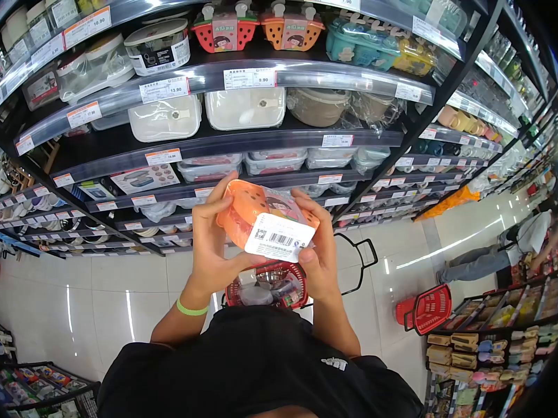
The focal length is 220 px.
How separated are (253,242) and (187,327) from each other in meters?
0.239

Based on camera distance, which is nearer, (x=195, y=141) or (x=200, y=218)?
(x=200, y=218)

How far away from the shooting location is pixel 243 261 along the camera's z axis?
0.244 m

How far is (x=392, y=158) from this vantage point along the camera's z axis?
2.285 ft

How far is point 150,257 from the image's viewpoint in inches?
53.02

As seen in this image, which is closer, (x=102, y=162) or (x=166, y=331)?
(x=166, y=331)

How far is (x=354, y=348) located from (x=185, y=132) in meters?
0.617

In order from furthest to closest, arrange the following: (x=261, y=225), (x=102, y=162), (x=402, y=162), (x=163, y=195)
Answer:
1. (x=402, y=162)
2. (x=163, y=195)
3. (x=102, y=162)
4. (x=261, y=225)

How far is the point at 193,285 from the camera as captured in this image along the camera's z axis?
0.279 m

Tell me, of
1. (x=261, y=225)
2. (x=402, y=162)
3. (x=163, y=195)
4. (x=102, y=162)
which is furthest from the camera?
(x=402, y=162)

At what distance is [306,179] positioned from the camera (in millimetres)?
777

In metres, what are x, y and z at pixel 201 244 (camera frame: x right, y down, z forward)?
(-0.093, 0.044, 0.245)

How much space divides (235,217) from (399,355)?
2.047 meters

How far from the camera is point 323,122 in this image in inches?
20.69

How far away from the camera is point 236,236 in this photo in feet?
0.760

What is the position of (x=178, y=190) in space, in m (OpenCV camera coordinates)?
(-0.347, -0.063, 0.684)

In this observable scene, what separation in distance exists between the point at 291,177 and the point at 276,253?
0.558 meters

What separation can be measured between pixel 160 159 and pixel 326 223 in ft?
1.427

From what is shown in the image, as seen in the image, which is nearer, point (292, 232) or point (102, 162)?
point (292, 232)

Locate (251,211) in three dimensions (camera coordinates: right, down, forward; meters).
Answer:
(-0.029, 0.003, 0.225)

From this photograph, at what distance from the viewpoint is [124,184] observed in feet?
1.865

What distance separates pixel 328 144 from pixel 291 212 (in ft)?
1.259

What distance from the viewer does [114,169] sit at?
49.0 cm
